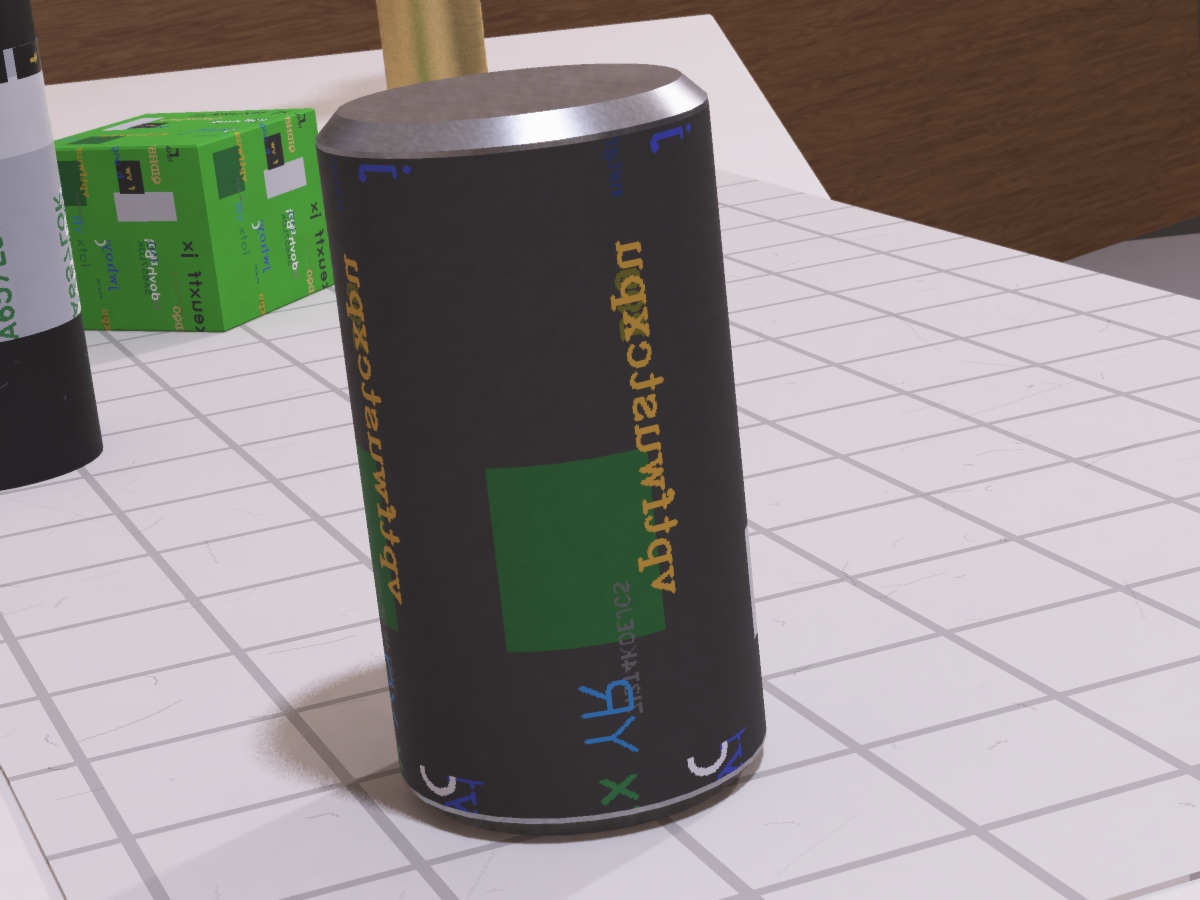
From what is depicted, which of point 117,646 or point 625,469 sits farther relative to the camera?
point 117,646

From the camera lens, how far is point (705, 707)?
423 mm

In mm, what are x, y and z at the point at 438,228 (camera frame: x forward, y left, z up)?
(394, 25, 35)

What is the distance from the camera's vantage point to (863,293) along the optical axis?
2.606 ft

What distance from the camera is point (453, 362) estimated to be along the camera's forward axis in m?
0.400

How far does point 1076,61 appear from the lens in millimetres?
5064

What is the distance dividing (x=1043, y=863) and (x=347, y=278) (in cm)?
14.6

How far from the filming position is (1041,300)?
0.760 m

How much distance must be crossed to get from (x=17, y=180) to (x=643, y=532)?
1.021ft

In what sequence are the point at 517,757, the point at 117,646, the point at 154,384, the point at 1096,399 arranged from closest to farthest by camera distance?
the point at 517,757 < the point at 117,646 < the point at 1096,399 < the point at 154,384

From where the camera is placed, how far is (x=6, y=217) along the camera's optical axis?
0.660 m

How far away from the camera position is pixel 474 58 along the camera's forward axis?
3.376 ft

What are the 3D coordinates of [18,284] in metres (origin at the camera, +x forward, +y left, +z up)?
(0.665, 0.154, 0.044)

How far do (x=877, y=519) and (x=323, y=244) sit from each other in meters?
0.365

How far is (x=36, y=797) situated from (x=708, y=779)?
0.129 m

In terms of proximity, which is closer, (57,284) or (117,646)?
(117,646)

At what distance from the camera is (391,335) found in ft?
1.328
